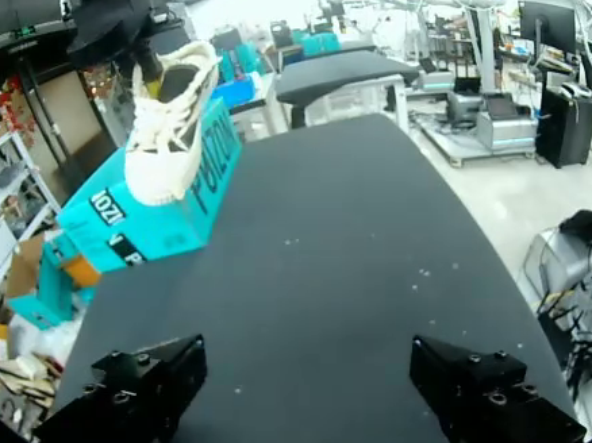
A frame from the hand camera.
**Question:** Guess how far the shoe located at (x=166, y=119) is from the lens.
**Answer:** approx. 28.7 cm

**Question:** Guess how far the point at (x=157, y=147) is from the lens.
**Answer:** approx. 29.2 cm

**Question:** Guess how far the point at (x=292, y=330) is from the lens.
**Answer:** approx. 29.6 cm

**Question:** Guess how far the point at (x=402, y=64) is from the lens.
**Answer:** approx. 129.0 cm

